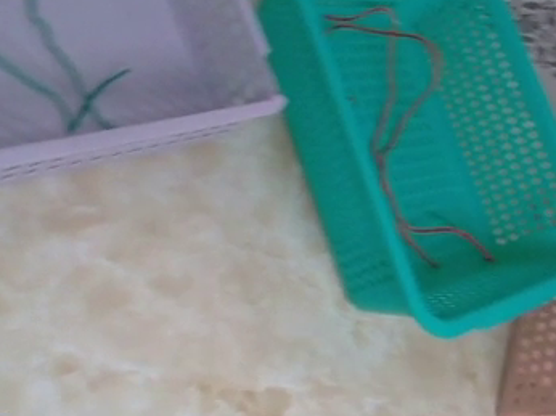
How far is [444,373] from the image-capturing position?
557 millimetres

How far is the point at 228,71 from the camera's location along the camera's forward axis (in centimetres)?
48.6

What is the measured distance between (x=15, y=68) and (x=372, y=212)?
26.9 centimetres

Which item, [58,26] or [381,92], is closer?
[58,26]

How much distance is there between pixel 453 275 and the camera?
0.59 m

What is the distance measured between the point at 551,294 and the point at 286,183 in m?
0.23

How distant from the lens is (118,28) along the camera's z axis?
1.623 ft

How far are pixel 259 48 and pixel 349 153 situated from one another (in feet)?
0.33

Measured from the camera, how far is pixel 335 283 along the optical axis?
0.53 metres

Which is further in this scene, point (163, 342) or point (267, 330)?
point (267, 330)

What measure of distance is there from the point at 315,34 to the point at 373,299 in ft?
0.66

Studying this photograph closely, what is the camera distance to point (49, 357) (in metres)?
0.39

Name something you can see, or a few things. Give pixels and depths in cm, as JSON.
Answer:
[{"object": "teal basket", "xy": [333, 180], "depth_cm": 49.5}, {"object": "lilac basket", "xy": [68, 148], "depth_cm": 35.7}]

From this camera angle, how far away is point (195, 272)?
0.46 m

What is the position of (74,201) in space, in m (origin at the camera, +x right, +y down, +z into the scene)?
(-0.139, -0.004, 0.433)

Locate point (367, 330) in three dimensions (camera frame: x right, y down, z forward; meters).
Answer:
(0.075, 0.102, 0.528)

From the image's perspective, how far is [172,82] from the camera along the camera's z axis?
0.50 m

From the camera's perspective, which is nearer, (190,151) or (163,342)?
(163,342)
